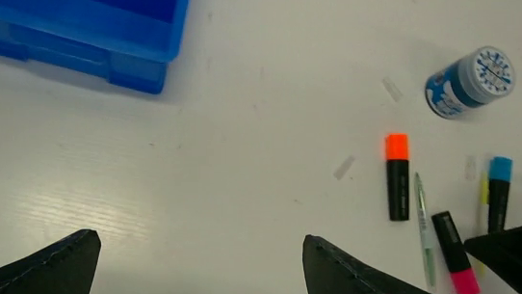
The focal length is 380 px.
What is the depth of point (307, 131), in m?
0.44
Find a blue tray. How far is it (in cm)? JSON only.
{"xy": [105, 20], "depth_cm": 39.5}
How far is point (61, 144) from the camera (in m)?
0.37
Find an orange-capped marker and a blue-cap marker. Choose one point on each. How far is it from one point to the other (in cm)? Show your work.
Orange-capped marker: pixel (397, 142), depth ≈ 45.2 cm
Blue-cap marker: pixel (501, 166), depth ≈ 49.1 cm
Offset across the image ≈ 15.9 cm
Depth offset = 49.1 - 45.2 = 3.9 cm
Distance = √(offset across the image² + depth offset²) = √(15.9² + 3.9²) = 16.4 cm
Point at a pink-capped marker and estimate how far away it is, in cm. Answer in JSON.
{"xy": [460, 271], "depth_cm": 44.8}
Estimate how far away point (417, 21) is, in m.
0.51
